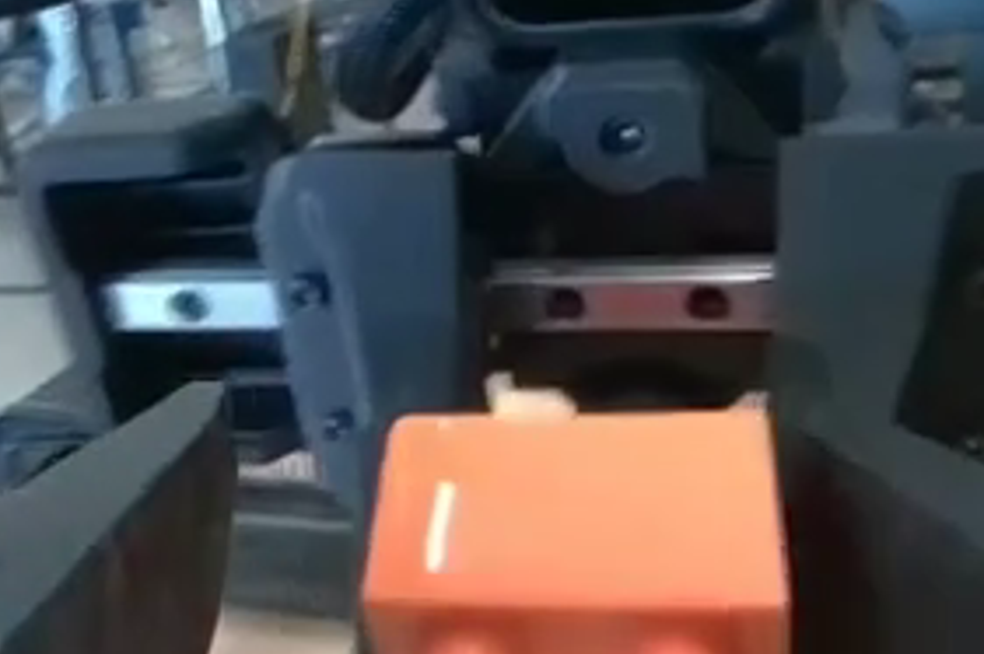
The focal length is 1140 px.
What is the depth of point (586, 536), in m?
0.088
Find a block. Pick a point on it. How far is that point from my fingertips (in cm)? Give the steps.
Where the fingertips would meet: at (507, 431), depth ≈ 11.0 cm
Block: at (576, 610), depth ≈ 8.4 cm
Forward = object depth - fingertip depth = 8.4 - 11.0 = -2.6 cm
Right of the fingertips ≈ 0.3 cm
Down from the fingertips ≈ 0.9 cm
Distance = √(forward² + right² + down²) = √((-2.6)² + 0.3² + 0.9²) = 2.8 cm
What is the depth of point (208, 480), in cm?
9.4
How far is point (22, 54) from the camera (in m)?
4.665
